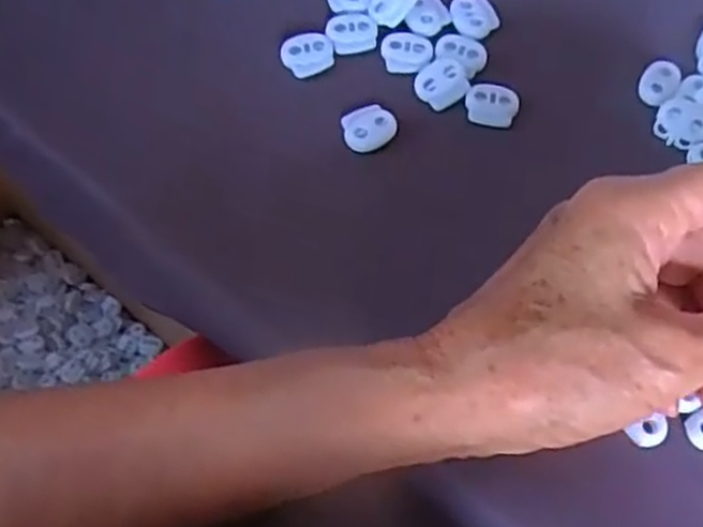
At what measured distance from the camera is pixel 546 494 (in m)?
0.289

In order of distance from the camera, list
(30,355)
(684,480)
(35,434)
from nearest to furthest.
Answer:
(35,434)
(684,480)
(30,355)

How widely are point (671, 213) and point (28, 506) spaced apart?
0.674ft

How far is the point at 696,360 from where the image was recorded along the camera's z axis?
0.220 metres

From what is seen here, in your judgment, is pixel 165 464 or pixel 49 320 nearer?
pixel 165 464

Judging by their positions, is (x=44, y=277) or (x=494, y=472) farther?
(x=44, y=277)

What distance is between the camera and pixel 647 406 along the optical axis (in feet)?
0.722

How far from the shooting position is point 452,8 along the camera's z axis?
1.167 feet

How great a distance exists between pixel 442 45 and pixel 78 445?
22.0 cm

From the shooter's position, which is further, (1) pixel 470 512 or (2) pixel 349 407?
(1) pixel 470 512

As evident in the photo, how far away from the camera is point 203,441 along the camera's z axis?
0.749 ft

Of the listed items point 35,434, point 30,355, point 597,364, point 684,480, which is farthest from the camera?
point 30,355

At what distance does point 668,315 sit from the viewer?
0.736ft

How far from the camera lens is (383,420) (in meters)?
0.219

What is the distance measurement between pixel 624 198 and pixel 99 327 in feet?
2.111

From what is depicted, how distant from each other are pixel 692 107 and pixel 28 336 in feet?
2.065

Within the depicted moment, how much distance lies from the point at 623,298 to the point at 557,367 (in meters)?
0.030

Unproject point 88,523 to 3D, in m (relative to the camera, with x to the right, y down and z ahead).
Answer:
(-0.076, 0.075, 0.233)

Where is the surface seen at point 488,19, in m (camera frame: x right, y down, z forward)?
(0.061, -0.108, 0.354)

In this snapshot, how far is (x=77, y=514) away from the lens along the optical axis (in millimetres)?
232

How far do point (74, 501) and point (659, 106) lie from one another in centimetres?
27.2

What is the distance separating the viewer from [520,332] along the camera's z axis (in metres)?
0.218

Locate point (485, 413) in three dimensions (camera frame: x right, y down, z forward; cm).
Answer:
(3.7, 4.1, 21.7)
